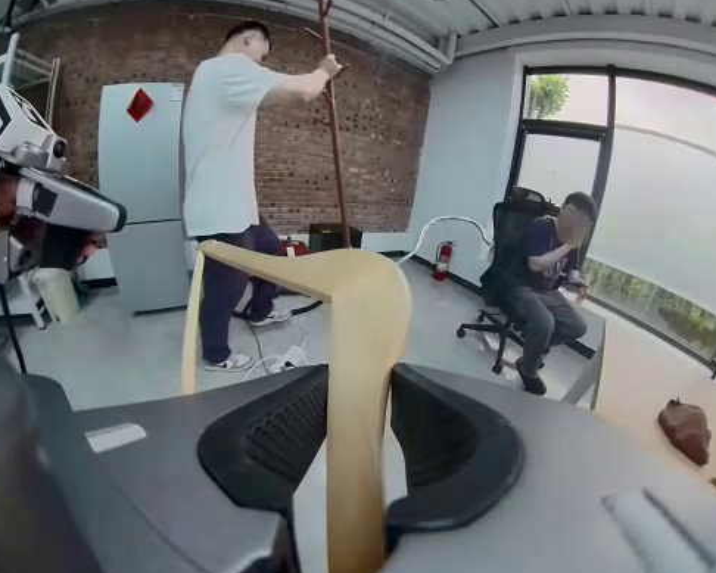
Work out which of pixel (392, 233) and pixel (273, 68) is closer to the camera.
Pixel (273, 68)
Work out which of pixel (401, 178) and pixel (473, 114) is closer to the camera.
Pixel (473, 114)
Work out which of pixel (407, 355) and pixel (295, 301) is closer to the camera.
Pixel (407, 355)
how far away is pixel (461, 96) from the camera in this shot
About 1.85 metres
